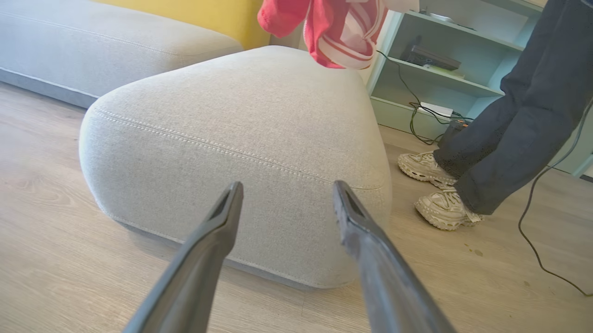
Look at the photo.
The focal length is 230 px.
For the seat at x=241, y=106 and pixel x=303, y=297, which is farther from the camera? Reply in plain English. My answer is pixel x=303, y=297.
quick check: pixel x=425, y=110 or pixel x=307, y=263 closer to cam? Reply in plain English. Pixel x=307, y=263 is closer.
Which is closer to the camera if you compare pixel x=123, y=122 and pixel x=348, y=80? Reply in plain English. Pixel x=123, y=122 is closer.
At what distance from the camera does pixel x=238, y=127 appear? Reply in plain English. Close to 14.4 inches.
